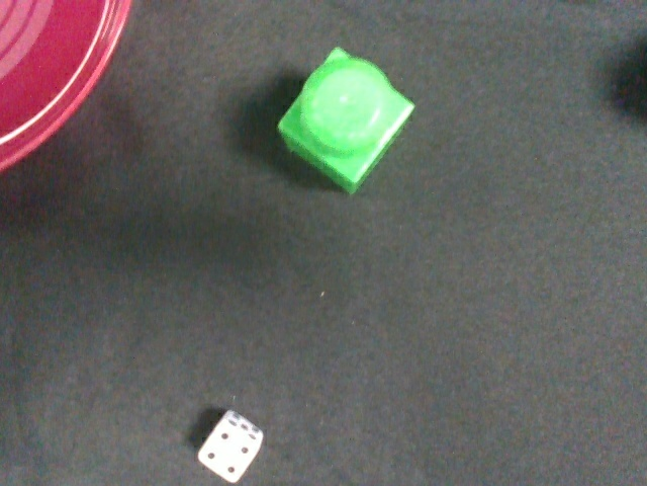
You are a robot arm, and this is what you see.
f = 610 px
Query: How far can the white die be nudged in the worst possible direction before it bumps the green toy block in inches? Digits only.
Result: 3.5
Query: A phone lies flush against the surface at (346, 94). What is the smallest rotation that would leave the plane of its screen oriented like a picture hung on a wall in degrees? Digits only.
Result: 84
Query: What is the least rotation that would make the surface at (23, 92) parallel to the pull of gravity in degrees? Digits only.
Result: 84
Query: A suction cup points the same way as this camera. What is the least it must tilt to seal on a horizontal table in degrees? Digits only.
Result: 1
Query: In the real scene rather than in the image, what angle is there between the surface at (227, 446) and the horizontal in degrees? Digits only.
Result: 3
